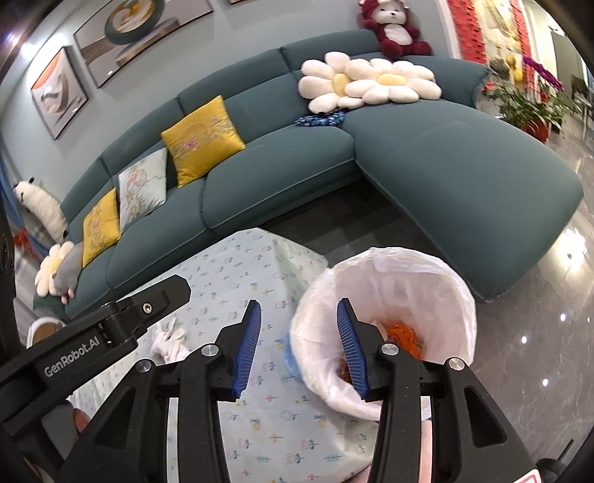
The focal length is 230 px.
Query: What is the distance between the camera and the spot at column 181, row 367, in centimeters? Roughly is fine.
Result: 7 cm
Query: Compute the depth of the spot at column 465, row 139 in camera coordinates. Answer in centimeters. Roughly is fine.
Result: 54 cm
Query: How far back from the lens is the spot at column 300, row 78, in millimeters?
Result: 1114 mm
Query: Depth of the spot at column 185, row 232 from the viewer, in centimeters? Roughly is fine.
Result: 89 cm
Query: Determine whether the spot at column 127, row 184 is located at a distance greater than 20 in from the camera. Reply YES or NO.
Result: YES
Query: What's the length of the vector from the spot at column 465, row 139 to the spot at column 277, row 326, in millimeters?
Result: 771 mm
